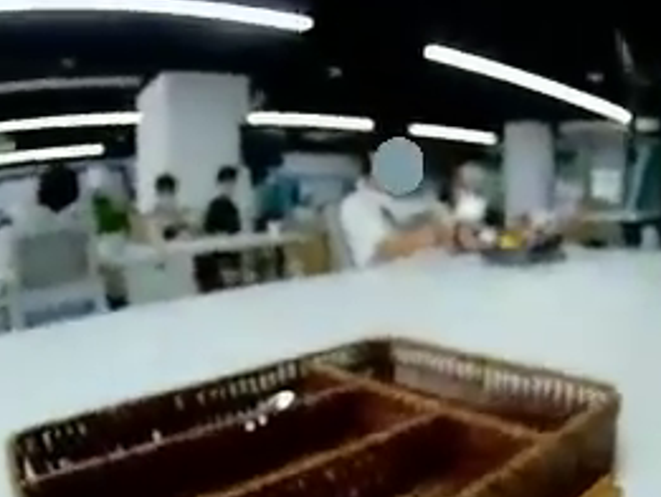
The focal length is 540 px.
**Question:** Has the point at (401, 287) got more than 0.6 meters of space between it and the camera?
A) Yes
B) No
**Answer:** A) Yes

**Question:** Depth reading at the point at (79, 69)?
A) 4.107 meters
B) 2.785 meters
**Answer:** A) 4.107 meters

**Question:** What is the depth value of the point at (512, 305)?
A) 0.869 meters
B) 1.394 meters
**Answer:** A) 0.869 meters

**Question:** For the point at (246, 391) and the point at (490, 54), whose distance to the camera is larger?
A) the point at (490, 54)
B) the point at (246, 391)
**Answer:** A) the point at (490, 54)

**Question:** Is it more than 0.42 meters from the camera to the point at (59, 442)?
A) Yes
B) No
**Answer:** B) No

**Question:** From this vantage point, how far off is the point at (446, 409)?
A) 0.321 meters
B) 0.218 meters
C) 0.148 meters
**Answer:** A) 0.321 meters

